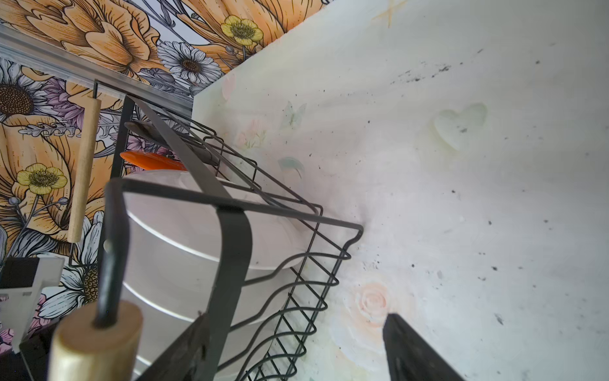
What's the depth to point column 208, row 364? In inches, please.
4.0 inches
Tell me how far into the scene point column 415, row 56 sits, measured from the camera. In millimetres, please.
207 millimetres
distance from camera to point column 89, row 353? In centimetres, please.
5.4 centimetres
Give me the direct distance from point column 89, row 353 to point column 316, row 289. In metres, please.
0.214 metres
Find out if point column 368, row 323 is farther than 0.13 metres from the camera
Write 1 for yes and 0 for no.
1
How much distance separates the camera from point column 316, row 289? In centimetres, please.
24.5 centimetres
